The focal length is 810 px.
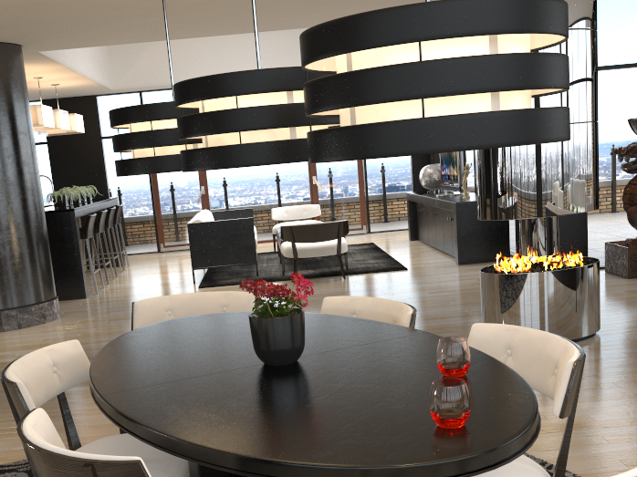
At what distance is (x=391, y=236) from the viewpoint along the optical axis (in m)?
13.4

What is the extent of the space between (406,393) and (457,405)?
0.34 meters

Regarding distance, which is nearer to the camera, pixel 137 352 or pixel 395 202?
pixel 137 352

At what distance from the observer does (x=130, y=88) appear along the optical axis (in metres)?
13.2

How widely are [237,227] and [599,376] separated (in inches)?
227

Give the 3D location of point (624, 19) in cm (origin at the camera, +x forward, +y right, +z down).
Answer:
(846, 303, -216)

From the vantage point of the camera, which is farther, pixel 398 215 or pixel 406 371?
pixel 398 215

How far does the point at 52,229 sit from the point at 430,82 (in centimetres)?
848

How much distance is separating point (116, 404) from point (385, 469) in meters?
0.95

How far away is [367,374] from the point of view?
2424 mm

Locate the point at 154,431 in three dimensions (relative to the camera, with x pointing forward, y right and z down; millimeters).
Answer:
(2034, -424, 500)

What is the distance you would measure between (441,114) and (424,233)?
10.4m

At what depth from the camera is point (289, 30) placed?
13234 millimetres

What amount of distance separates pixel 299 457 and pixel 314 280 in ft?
25.0

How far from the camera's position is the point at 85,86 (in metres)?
12.1

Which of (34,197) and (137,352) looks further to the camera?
(34,197)

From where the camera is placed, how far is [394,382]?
2316 millimetres

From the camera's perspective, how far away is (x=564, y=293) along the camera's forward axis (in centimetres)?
556

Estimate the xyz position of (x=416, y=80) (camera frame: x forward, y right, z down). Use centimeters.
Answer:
(148, 17, -28)

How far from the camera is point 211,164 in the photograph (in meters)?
2.33

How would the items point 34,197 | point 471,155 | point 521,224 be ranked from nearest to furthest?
point 521,224 < point 34,197 < point 471,155

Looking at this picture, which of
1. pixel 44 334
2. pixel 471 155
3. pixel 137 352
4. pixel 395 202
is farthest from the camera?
pixel 395 202

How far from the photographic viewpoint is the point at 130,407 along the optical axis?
2.25 metres
